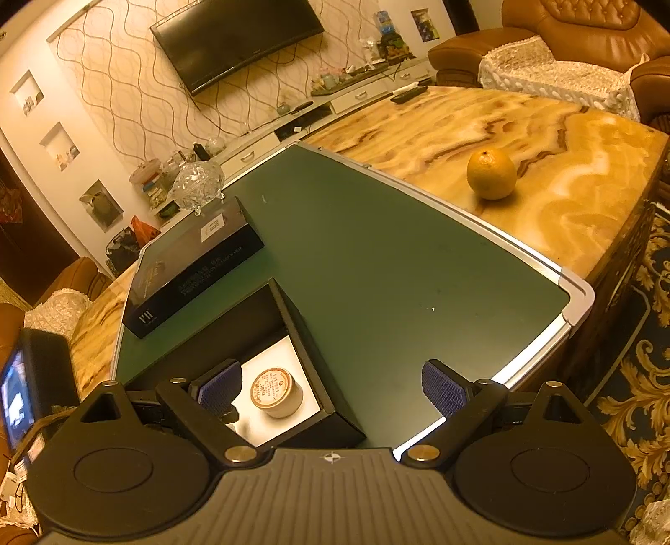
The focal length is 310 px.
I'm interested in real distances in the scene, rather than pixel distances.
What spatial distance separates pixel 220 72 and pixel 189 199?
160.6 centimetres

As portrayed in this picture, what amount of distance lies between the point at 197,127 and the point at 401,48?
1750 mm

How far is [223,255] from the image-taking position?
1.474ft

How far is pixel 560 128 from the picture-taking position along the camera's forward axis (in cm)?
39.1

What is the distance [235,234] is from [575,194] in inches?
18.52

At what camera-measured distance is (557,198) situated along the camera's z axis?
0.973 feet

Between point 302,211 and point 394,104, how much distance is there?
56.0 cm

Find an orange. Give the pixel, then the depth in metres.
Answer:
(491, 174), 0.307 metres

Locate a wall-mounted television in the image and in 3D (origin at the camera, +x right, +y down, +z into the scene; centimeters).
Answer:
(235,37), at (-65.7, -170.1, 154.4)

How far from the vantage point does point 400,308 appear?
0.281 m

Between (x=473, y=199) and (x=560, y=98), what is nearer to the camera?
(x=473, y=199)

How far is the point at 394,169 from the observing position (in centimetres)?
49.8

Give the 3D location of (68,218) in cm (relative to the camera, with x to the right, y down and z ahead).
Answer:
(-201.6, -54.0, 171.9)

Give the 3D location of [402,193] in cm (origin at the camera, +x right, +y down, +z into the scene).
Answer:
(9.6, -13.0, 40.8)

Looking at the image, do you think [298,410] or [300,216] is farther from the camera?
[300,216]

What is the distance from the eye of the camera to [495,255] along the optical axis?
271 mm

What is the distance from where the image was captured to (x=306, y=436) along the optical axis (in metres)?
0.180

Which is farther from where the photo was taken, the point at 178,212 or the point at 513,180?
the point at 178,212

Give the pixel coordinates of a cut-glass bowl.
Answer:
[196, 184]

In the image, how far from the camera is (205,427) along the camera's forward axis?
0.211 ft

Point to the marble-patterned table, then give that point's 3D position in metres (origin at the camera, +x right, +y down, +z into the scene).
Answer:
(557,138), at (0.375, -0.249, 0.376)
